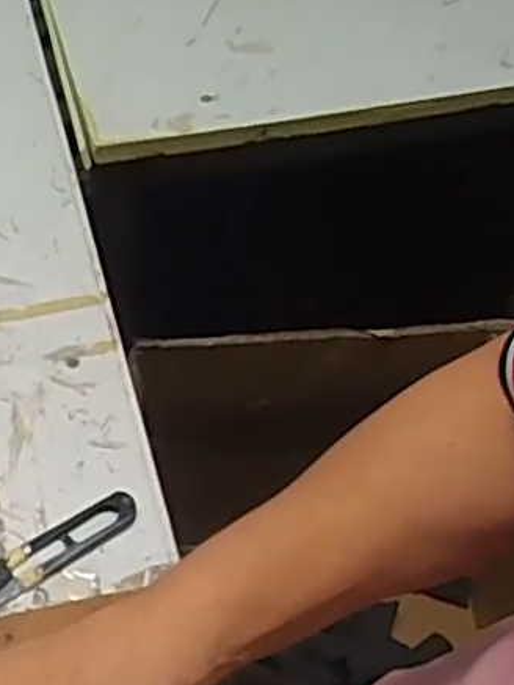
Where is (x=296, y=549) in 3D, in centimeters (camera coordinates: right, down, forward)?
(1.3, 7.2, 32.3)

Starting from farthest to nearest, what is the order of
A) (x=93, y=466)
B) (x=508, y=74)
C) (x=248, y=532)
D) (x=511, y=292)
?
(x=511, y=292), (x=508, y=74), (x=93, y=466), (x=248, y=532)

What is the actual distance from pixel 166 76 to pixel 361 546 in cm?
50.1

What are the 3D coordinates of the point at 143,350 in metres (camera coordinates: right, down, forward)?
(-0.111, 0.008, 0.905)

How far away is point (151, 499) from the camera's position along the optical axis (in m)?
0.505

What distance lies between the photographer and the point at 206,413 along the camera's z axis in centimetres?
100.8

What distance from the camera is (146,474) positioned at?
20.22 inches

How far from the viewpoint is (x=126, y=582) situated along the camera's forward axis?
0.471 meters

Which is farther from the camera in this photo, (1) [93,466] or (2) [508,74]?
(2) [508,74]

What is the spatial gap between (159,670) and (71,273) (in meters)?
0.365

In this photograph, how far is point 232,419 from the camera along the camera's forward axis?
1.023m

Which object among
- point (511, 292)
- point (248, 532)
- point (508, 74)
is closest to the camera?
point (248, 532)

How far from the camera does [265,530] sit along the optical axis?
1.057ft

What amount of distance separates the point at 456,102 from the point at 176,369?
0.367 m

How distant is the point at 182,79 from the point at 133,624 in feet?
1.799

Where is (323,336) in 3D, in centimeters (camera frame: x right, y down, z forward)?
(6.3, -0.5, 92.3)

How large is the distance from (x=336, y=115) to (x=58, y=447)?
13.37 inches

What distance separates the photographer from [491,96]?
0.749 m

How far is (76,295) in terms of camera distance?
1.925ft

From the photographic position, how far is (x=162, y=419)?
100.7 centimetres

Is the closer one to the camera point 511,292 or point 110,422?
point 110,422

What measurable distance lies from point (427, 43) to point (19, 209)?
362 millimetres

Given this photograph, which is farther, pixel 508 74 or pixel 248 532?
pixel 508 74
